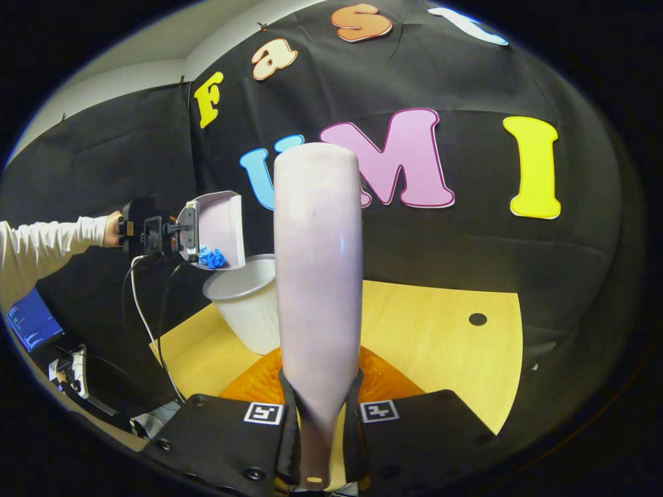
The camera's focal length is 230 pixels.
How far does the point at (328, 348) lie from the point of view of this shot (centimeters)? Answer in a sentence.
The distance from the camera to the point at (328, 348) comes out to 8.5 centimeters.
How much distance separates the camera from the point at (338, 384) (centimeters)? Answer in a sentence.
Along the camera's viewing axis, the point at (338, 384) is 8.7 centimeters out.
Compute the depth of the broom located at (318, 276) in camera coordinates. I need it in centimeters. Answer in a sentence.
Measured from the camera, the broom located at (318, 276) is 8.4 centimeters away.
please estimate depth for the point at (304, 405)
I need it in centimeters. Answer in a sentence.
The depth at the point at (304, 405) is 8.6 centimeters.
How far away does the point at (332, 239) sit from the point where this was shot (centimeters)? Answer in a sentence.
The point at (332, 239) sits 8.5 centimeters from the camera.
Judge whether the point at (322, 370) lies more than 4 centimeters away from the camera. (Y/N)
Y.
